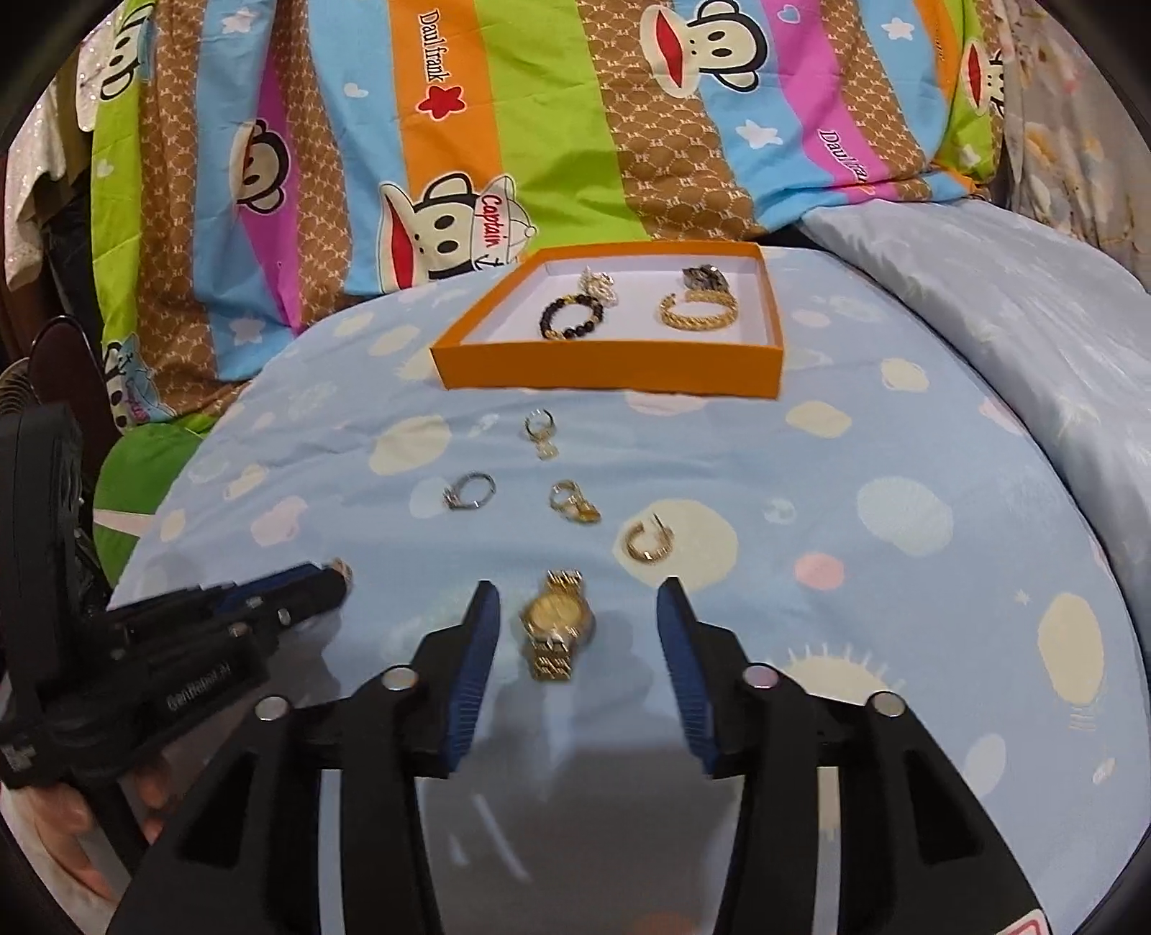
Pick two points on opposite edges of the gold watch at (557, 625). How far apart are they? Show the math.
True size ≈ 2.3 cm
Opposite edges: (524, 630), (593, 621)
Apparent size = √((593 - 524)² + (630 - 621)²) = 70 px
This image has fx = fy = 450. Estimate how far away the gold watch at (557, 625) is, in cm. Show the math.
Depth = focal length × true size / apparent size = 450 × 2.3 / 70 = 14.8 cm
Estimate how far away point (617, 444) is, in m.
0.22
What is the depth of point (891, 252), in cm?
28.9
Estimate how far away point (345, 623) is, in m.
0.17
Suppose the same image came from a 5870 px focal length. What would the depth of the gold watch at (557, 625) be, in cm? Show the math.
Depth = focal length × true size / apparent size = 5870 × 2.3 / 70 = 192.9 cm
